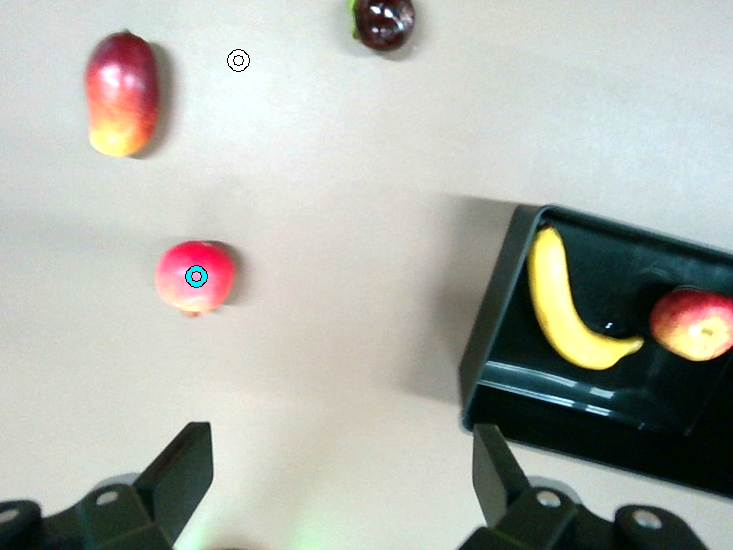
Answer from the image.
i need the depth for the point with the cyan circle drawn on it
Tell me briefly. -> 0.465 meters.
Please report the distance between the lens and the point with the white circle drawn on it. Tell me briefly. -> Somewhere near 0.466 meters.
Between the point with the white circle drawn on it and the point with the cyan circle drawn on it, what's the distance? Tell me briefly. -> Estimated: 0.233 meters.
